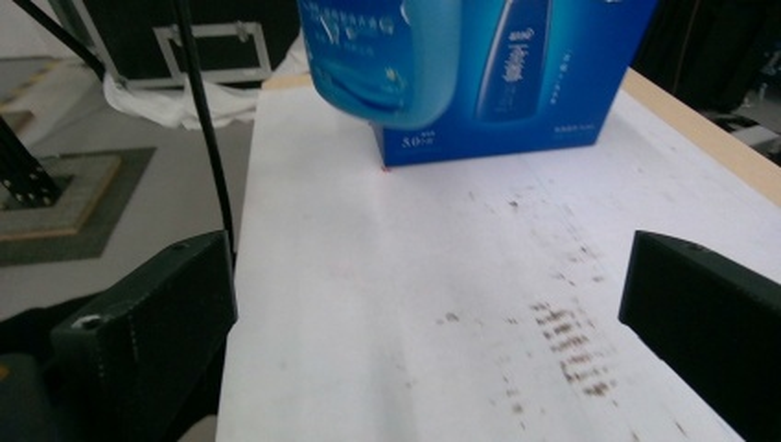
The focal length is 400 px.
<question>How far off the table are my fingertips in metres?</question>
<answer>0.175 m</answer>
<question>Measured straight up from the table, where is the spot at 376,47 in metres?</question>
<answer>0.193 m</answer>
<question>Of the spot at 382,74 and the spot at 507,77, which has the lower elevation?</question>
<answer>the spot at 507,77</answer>
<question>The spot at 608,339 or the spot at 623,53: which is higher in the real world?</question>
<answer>the spot at 623,53</answer>
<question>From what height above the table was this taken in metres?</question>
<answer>0.258 m</answer>
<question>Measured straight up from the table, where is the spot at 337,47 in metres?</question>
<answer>0.192 m</answer>
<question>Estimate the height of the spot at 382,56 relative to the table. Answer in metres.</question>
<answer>0.189 m</answer>
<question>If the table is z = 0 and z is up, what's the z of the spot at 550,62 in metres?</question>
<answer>0.103 m</answer>
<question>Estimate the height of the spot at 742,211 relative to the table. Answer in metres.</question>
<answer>0.000 m</answer>
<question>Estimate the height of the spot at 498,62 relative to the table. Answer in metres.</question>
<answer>0.107 m</answer>
